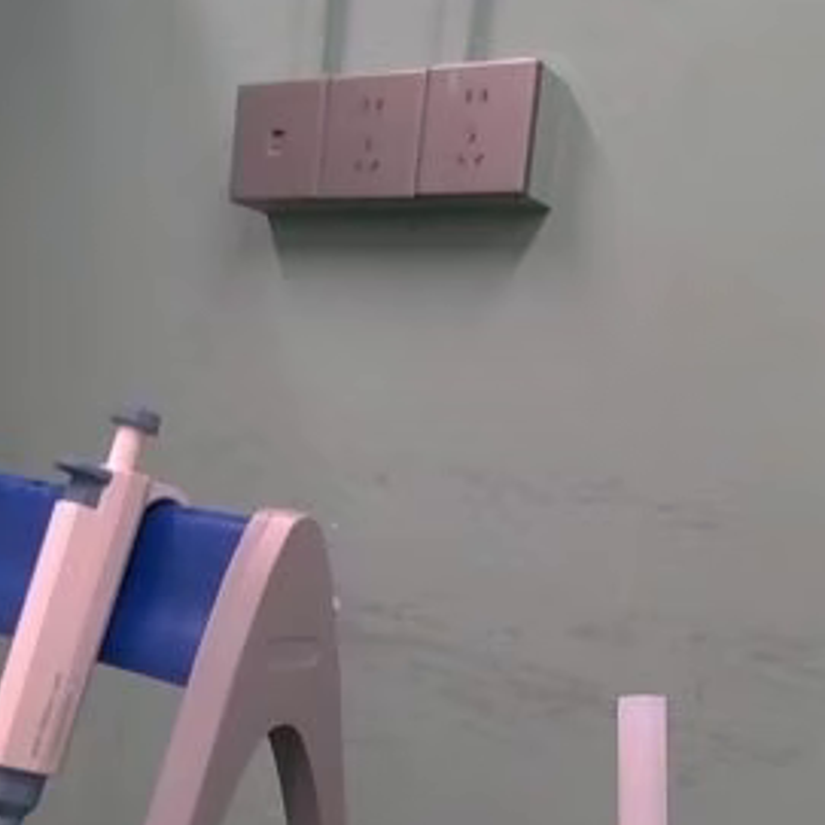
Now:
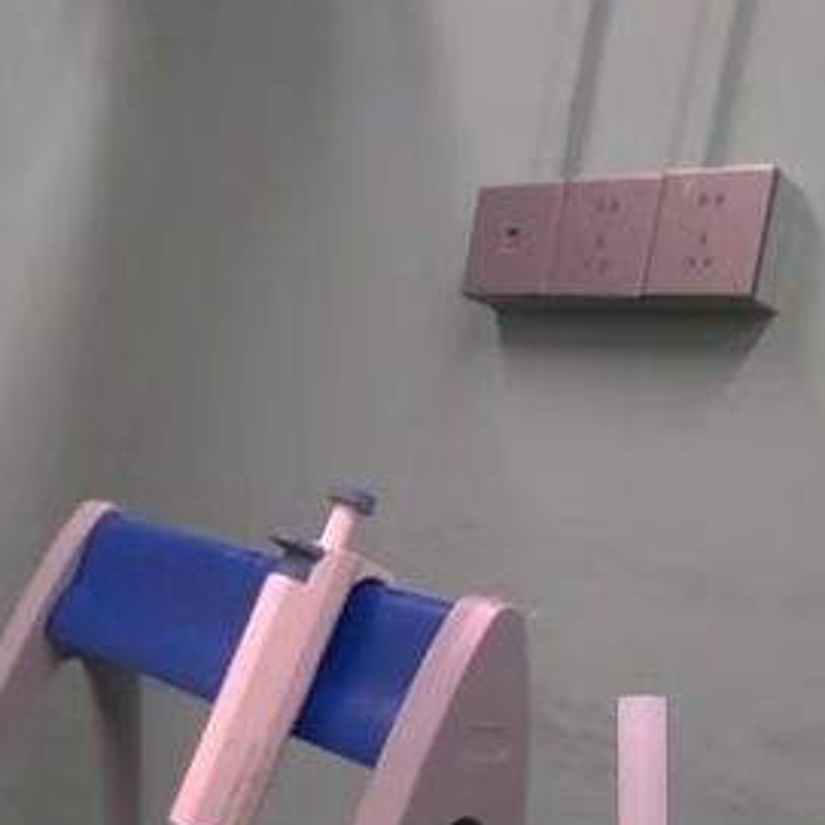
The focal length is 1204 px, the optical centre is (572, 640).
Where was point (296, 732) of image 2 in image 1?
[102, 657]
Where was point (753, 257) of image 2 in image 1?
[523, 153]
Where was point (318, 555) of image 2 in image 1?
[106, 479]
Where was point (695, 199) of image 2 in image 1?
[461, 95]
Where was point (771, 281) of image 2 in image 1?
[542, 176]
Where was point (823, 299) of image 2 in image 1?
[594, 192]
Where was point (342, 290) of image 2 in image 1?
[100, 197]
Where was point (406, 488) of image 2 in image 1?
[190, 403]
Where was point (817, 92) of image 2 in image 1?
out of view
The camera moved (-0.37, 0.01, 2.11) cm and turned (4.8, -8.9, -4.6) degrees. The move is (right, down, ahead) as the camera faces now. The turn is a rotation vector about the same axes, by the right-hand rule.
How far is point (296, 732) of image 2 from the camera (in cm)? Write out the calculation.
In image 1: (102, 657)
Lens distortion: small
Corrected for the turn = (102, 657) rotated by (-4.8, 8.9, 4.6) degrees = (302, 726)
Parallax in x = 302 - 296 = 6 px, too small to triangulate
Depth by eye ≈ 47.1 cm
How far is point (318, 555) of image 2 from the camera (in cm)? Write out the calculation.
In image 1: (106, 479)
Lens distortion: small
Corrected for the turn = (106, 479) rotated by (-4.8, 8.9, 4.6) degrees = (323, 558)
Parallax in x = 323 - 318 = 5 px, too small to triangulate
Depth by eye ≈ 46.1 cm
